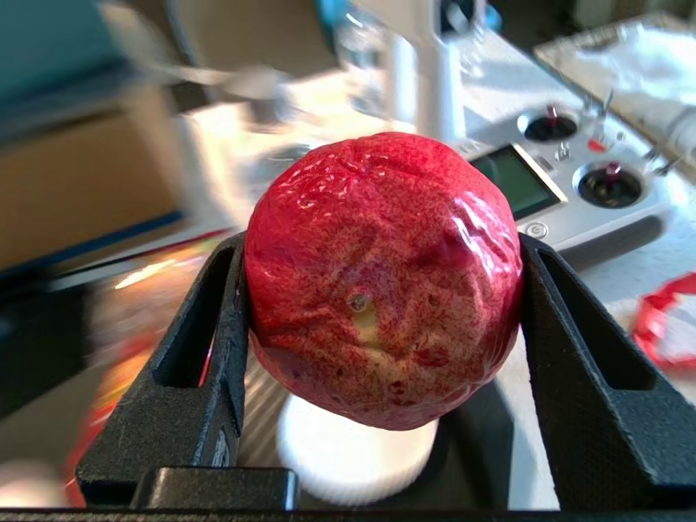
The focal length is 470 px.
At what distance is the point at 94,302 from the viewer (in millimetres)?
444

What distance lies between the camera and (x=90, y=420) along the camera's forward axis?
0.370 m

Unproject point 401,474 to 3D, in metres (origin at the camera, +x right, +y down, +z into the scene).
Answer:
(0.035, 0.139, 0.307)

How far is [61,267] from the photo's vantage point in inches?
18.73

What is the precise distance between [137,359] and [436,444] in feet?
0.727

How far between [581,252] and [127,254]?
41.5 cm

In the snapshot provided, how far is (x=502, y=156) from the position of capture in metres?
0.391

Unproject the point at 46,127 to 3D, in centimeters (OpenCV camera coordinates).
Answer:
(-24.9, -11.1, 38.7)

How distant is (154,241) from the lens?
489mm

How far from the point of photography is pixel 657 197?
33.3 centimetres

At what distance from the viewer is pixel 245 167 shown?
1.868 ft

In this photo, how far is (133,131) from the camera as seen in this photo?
1.372ft

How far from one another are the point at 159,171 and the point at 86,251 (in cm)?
12.1

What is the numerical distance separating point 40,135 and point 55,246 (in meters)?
0.123

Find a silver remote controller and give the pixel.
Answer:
(575, 189)
